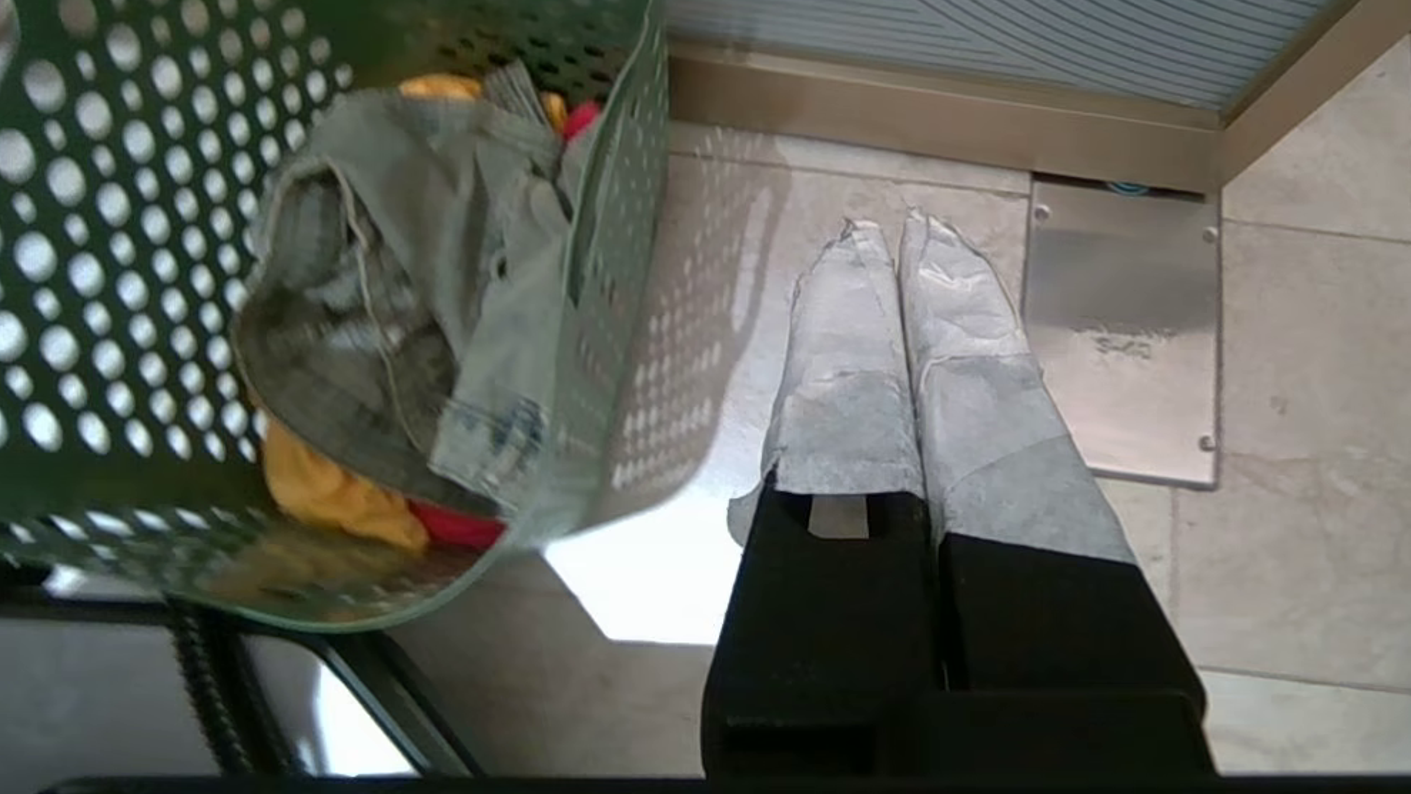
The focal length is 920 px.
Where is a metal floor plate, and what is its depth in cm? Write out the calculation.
Location: (1122, 264)
Endpoints: (1118, 476), (1123, 194)
Size in pixels = sqrt((1123 - 1118)^2 + (476 - 194)^2) = 282 px
Real size ≈ 23.2 cm
Depth = focal length * real size / size in pixels = 920 * 23.2 / 282 = 75.7 cm
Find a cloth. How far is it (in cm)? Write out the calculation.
Location: (398, 319)
Endpoints: (379, 482), (427, 98)
Size in pixels = sqrt((427 - 379)^2 + (482 - 98)^2) = 387 px
Real size ≈ 24.6 cm
Depth = focal length * real size / size in pixels = 920 * 24.6 / 387 = 58.5 cm
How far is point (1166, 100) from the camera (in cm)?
67.0
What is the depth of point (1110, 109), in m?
0.68
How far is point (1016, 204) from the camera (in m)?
0.77
